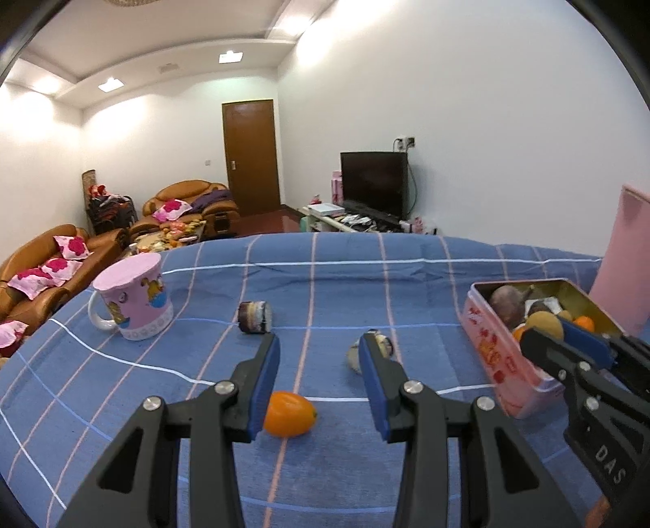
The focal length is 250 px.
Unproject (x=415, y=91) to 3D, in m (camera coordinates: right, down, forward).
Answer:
(0.634, -1.213, 1.186)

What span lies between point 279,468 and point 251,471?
0.065ft

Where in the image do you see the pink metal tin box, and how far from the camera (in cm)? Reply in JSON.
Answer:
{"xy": [493, 349], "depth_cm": 18.1}

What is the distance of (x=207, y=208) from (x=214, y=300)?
3057mm

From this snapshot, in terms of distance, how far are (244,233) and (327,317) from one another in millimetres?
3249

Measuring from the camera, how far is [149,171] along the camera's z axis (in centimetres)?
309.3

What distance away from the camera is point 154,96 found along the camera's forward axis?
258.7 centimetres

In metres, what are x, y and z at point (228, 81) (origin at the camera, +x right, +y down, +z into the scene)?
(-1.514, -3.319, 3.024)

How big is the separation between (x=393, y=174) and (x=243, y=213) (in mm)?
3239

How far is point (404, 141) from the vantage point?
143.2 centimetres

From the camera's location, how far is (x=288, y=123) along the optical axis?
3342mm

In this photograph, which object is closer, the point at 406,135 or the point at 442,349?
the point at 442,349

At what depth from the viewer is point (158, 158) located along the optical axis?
3.085 m

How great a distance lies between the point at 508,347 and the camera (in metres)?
0.158

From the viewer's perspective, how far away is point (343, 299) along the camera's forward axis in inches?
11.56

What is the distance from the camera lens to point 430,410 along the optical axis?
6.4cm

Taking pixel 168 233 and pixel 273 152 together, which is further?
pixel 273 152

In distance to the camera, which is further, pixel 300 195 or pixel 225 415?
pixel 300 195
